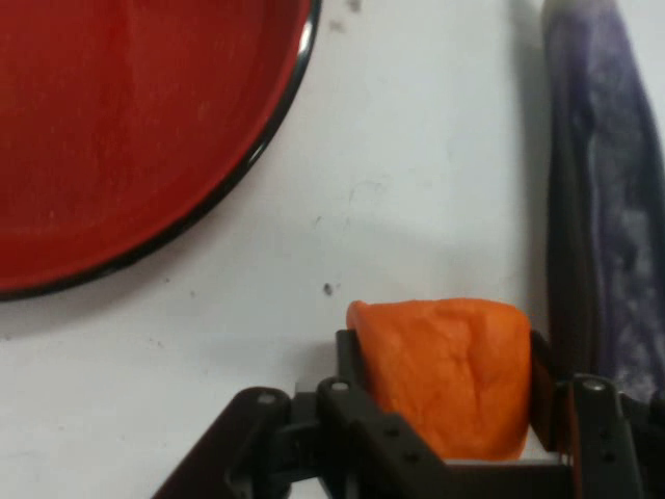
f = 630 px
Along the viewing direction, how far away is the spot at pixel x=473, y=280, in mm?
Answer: 234 mm.
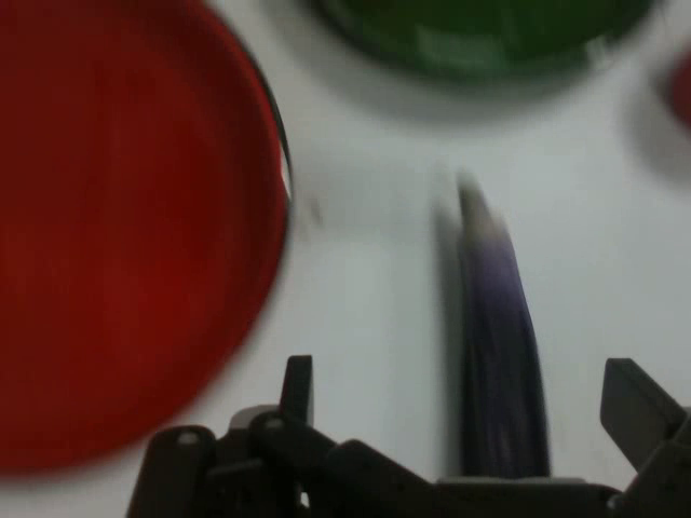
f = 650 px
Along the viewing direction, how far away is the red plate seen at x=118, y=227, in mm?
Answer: 326 mm.
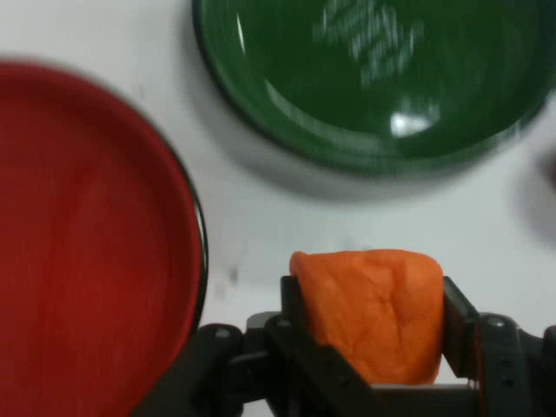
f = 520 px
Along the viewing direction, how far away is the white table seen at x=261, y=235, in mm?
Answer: 316 mm.
